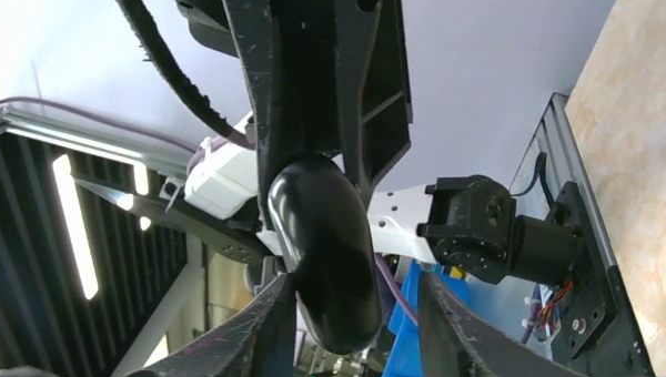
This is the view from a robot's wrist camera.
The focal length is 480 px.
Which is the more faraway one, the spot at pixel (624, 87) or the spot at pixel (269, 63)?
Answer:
the spot at pixel (624, 87)
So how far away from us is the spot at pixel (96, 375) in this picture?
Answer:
approximately 4102 millimeters
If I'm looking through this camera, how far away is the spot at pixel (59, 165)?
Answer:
approximately 2991 millimeters
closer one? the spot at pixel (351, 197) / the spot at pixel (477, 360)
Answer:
the spot at pixel (477, 360)
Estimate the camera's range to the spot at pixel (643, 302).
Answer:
approximately 333 millimeters
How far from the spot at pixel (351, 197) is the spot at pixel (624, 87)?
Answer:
approximately 451 millimeters
